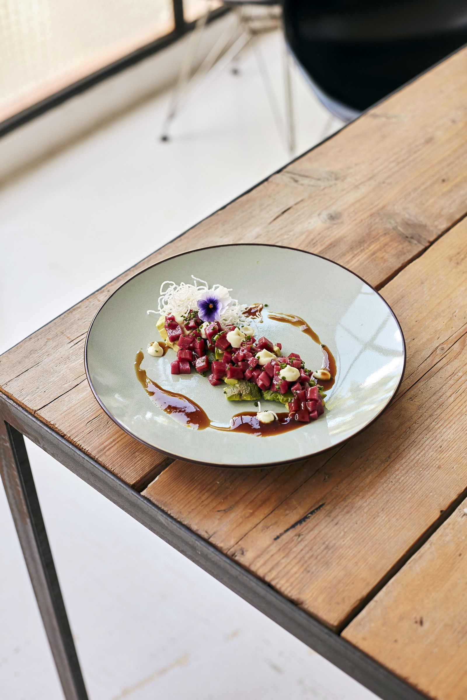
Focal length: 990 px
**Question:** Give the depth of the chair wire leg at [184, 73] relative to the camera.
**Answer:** around 93.8 inches

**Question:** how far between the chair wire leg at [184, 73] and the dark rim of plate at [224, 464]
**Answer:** around 69.6 inches

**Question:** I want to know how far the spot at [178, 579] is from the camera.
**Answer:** around 51.5 inches

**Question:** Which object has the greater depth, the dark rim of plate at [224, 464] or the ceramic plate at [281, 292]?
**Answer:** the ceramic plate

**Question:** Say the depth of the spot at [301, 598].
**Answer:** around 29.7 inches

